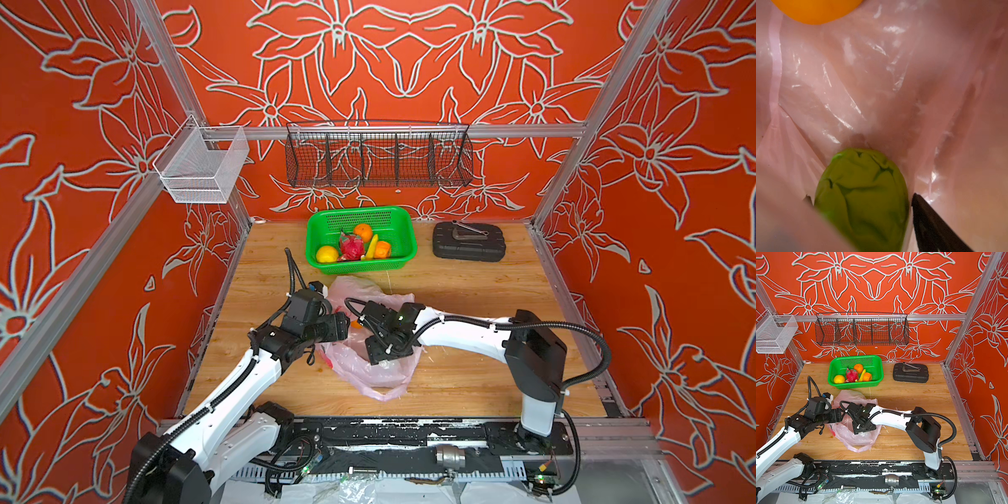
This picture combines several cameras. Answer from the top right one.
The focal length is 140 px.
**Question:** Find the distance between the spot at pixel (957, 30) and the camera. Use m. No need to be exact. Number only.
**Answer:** 0.10

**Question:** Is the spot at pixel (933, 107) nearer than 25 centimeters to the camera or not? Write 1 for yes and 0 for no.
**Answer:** 1

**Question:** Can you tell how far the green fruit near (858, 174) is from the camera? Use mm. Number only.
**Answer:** 89

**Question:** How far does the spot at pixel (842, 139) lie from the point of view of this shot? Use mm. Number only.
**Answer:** 126

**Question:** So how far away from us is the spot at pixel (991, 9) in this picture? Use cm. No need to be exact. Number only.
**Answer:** 10

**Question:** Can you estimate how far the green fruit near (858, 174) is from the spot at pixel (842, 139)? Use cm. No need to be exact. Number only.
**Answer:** 5

